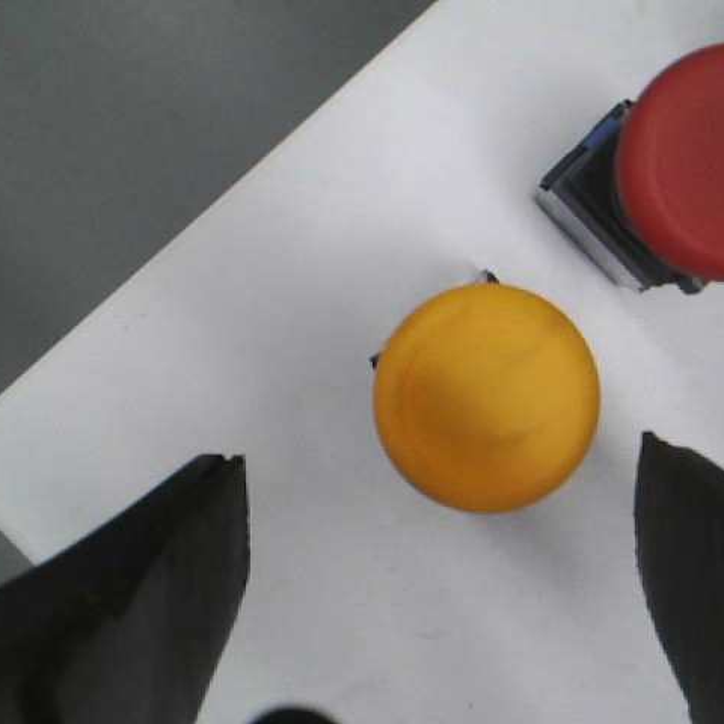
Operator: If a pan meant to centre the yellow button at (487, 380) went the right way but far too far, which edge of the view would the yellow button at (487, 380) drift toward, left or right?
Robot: Left
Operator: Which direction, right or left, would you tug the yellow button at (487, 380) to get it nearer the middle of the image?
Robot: Left
